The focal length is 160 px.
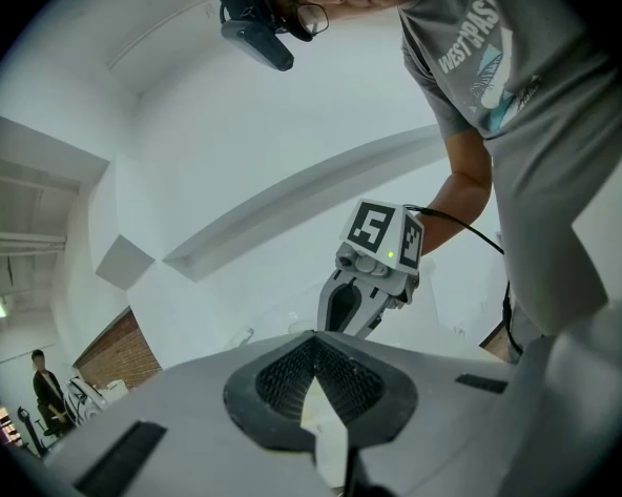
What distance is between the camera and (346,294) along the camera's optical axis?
214mm

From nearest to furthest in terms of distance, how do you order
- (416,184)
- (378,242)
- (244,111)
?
(378,242) < (244,111) < (416,184)

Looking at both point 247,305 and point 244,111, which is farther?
point 247,305

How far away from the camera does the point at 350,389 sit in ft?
0.217

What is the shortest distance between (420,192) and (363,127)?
0.430 metres

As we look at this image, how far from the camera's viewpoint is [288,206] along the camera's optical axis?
0.684 metres

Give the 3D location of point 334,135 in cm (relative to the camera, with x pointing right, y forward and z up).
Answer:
(8.4, 50.2, 41.3)

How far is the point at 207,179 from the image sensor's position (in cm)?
54.8

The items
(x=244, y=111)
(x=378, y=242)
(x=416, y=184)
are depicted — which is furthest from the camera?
(x=416, y=184)

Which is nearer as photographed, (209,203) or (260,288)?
(209,203)

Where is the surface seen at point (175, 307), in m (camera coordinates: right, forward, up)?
(-0.642, 0.596, -0.276)

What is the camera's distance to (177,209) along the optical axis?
1.879 feet

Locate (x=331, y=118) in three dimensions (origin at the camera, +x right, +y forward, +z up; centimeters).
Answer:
(7.3, 49.1, 48.5)

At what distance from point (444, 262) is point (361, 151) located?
2.140 feet

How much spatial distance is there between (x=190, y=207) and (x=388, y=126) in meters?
0.865

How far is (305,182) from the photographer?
0.644 metres

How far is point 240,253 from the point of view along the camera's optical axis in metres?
0.717

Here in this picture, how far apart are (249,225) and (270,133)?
39.3cm

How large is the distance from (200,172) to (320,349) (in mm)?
757

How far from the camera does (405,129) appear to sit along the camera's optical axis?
1.643 ft

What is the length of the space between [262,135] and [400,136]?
0.561 metres

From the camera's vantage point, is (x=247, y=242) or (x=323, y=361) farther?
(x=247, y=242)

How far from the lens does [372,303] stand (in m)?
0.184
